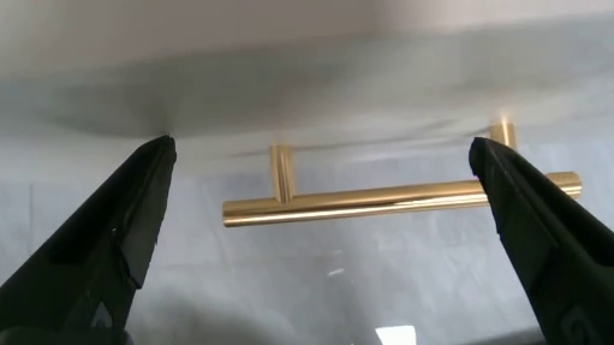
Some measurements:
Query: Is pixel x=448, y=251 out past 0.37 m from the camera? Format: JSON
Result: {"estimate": false}
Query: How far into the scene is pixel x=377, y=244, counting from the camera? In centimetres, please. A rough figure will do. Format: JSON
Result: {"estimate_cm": 24}
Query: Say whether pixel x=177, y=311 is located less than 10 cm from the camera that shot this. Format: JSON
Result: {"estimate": false}
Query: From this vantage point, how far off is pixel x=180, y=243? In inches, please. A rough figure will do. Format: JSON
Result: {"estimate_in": 10}
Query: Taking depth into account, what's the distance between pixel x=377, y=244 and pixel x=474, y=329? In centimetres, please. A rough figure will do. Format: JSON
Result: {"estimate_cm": 7}
